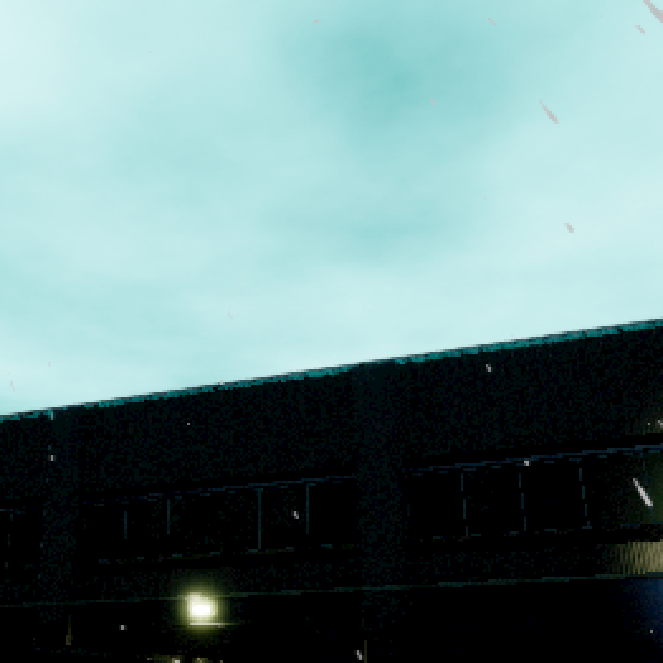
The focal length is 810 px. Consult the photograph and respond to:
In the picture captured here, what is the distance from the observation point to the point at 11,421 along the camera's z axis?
20.8 metres

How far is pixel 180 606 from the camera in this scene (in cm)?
1751

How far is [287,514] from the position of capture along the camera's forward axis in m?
17.9

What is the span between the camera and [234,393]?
19386mm

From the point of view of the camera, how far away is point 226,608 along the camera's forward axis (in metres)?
17.2

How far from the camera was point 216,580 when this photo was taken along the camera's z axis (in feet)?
57.6
